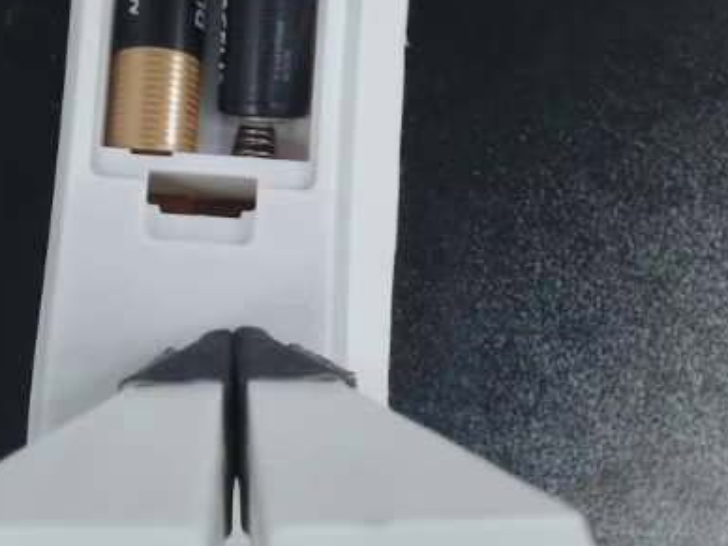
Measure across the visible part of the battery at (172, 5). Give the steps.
Physical size ≈ 1.4 cm
Edges: (117, 1), (208, 8)
Apparent size = √((208 - 117)² + (8 - 1)²) = 91 px
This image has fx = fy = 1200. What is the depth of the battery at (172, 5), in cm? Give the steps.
Distance from the camera = focal length × physical size / apparent size = 1200 × 1.4 / 91 = 18.5 cm
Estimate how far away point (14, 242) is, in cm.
19.3
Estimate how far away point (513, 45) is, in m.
0.198
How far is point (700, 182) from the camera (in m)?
0.196
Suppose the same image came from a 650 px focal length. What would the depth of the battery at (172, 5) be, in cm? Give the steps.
Distance from the camera = focal length × physical size / apparent size = 650 × 1.4 / 91 = 10.0 cm
